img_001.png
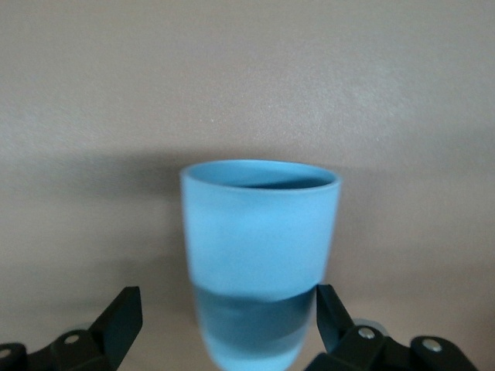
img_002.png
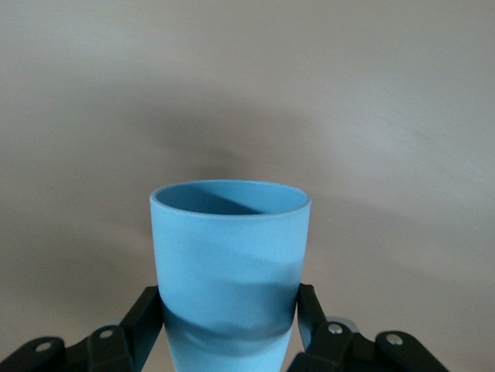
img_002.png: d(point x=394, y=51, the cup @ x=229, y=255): 0.212 meters.
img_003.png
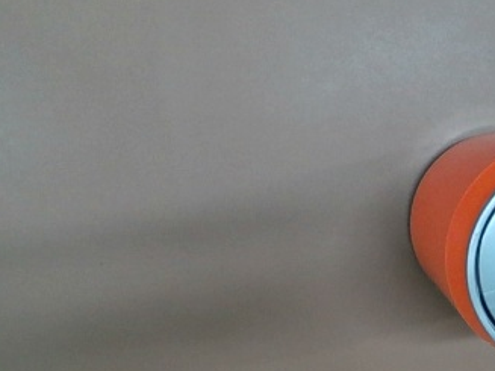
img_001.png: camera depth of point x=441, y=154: 0.182 meters.
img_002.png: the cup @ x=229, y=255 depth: 0.115 meters.
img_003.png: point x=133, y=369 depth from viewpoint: 0.665 meters.
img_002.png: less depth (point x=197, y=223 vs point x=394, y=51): Point x=197, y=223.
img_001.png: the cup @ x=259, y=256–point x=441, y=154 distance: 0.135 meters.
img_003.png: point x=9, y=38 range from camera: 0.636 meters.
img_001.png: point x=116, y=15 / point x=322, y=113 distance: 0.135 meters.
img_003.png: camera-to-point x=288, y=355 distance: 0.642 meters.
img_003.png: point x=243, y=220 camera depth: 0.630 meters.
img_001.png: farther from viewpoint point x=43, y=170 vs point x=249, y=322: Point x=43, y=170.
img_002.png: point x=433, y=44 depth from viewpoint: 0.225 meters.
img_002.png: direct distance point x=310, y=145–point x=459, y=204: 0.132 meters.
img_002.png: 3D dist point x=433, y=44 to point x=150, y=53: 0.229 meters.
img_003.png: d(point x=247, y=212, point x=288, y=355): 0.166 meters.
